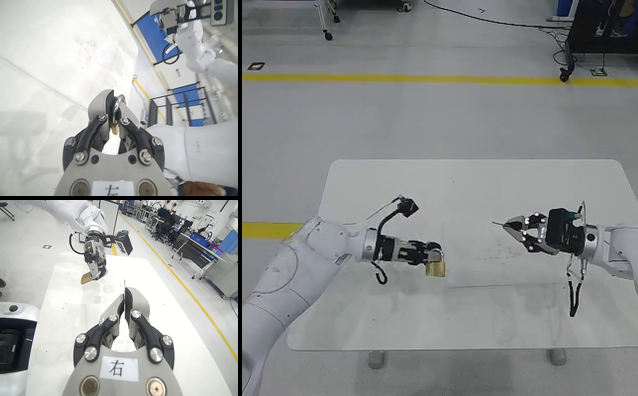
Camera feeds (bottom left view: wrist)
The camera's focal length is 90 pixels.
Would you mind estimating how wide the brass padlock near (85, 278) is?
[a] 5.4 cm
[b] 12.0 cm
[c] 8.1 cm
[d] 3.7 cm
d
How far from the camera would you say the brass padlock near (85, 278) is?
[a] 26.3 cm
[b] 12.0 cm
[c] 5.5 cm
a
